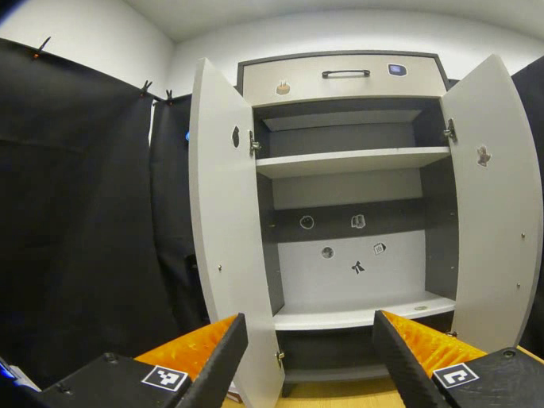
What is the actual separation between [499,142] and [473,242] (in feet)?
0.766

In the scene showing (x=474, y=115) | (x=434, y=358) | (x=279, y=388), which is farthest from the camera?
(x=279, y=388)

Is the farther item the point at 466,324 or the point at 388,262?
the point at 388,262

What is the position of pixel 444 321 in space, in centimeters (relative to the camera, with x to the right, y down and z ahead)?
(42.8, 34.9, 47.8)

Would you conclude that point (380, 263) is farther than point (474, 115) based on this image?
Yes

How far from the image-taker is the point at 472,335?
337mm

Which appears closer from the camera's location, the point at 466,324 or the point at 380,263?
the point at 466,324

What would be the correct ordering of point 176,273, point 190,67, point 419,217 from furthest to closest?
point 190,67, point 176,273, point 419,217

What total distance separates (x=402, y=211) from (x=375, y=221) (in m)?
0.096

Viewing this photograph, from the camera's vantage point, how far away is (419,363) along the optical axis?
0.228 feet

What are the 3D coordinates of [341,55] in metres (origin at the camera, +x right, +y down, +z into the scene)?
(0.155, -0.422, 0.513)

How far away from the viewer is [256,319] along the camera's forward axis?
43.2cm

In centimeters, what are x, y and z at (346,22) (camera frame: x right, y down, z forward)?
(51.0, -167.1, 148.9)

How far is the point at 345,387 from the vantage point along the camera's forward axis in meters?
0.517

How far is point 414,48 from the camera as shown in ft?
4.487

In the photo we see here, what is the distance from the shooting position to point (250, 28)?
165.0 cm

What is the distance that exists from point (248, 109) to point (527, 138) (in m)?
0.524

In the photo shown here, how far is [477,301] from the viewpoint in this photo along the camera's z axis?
0.344m

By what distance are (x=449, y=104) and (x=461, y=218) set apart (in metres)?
0.288

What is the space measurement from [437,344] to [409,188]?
0.739 meters

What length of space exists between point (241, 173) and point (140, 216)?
75.1 centimetres

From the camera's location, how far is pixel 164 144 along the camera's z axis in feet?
3.580

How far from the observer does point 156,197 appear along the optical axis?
1.078 metres
